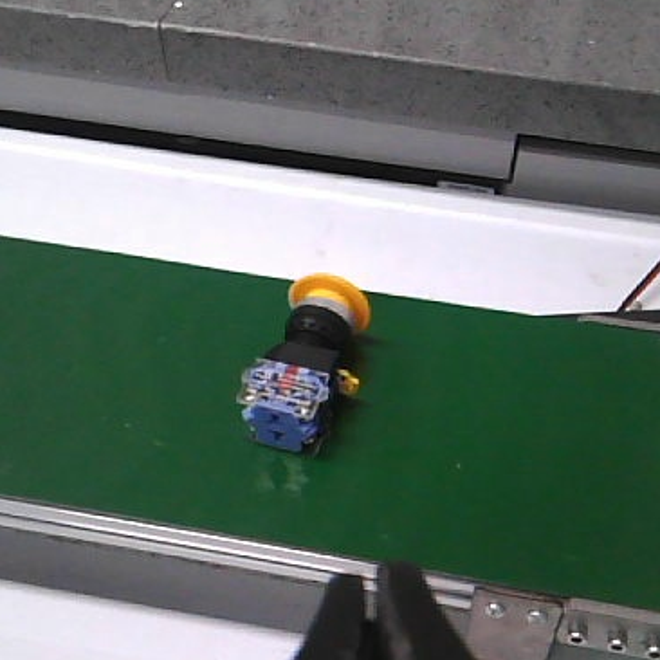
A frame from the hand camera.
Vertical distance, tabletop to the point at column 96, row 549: 46 mm
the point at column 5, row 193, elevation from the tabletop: 0 mm
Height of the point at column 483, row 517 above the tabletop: 67 mm
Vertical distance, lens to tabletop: 364 mm
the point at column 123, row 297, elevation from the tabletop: 68 mm
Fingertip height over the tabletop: 254 mm
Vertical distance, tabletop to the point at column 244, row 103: 40 mm
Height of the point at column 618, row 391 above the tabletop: 68 mm
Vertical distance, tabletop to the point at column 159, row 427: 68 mm
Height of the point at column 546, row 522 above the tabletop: 68 mm
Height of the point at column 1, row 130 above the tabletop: 0 mm
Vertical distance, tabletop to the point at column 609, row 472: 68 mm
